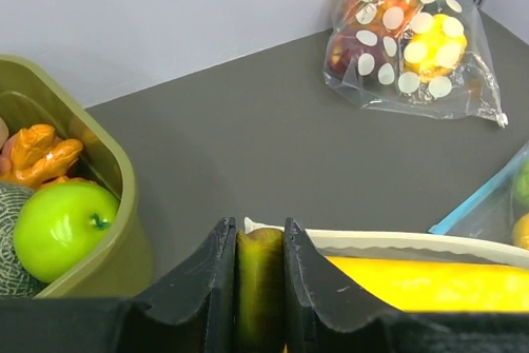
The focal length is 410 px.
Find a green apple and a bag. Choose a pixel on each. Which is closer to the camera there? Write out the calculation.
Green apple: at (65, 219), depth ≈ 28.7 cm
Bag: at (407, 47), depth ≈ 57.2 cm
Depths: 28.7 < 57.2
Closer: green apple
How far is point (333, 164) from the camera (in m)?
0.516
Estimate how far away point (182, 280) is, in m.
0.089
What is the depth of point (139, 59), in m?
0.559
